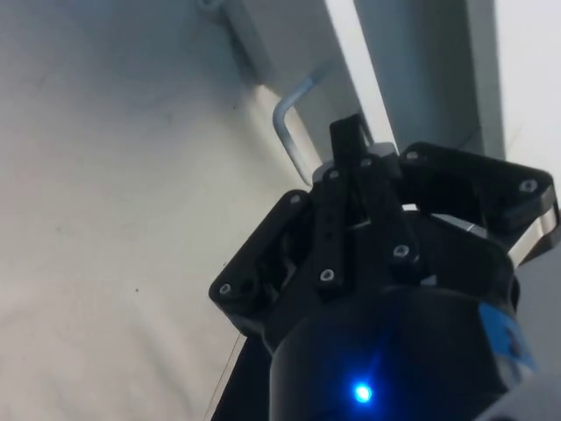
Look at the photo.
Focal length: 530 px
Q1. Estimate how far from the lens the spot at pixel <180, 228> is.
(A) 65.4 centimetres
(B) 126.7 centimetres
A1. A

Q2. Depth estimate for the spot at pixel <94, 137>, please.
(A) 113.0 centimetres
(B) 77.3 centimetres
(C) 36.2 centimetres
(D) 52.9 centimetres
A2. D

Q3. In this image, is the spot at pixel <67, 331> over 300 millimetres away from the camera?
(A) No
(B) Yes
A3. B

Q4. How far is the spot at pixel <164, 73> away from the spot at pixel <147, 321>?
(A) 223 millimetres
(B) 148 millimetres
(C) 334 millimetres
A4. C

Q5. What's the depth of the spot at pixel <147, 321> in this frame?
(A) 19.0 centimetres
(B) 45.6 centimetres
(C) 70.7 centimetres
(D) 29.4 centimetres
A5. C

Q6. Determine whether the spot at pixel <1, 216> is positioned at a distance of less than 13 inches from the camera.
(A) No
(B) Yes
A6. A

